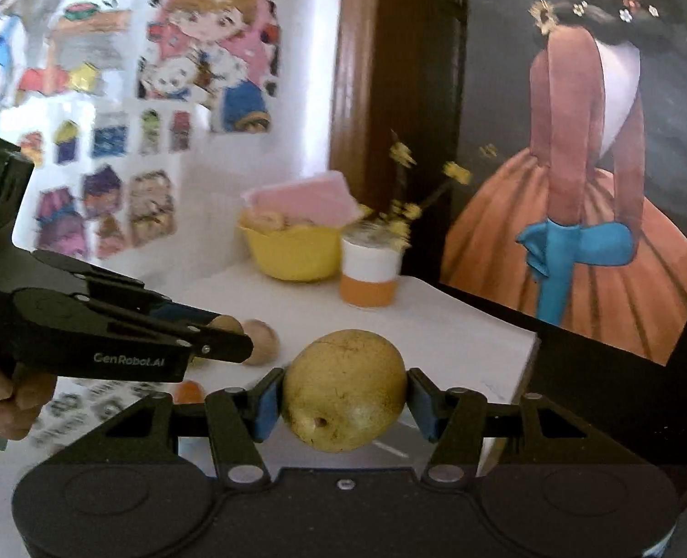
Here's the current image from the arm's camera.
How far back from the lens is point <233, 455>? Report lengths in mm.
Answer: 60 mm
Could you estimate how far point <571, 76> is from the camera? Report lengths in mm.
Answer: 464 mm
Point <598, 402> is further than the large yellow pear at <345, 390> by how much? Report lengths in mm.
Answer: 481 mm
From where the camera is, is point <343, 27> the more distant one compared to the orange tomato at <190, 392>?
Answer: yes
Say the depth of point <594, 239>. Report lengths in mm.
Answer: 537 mm
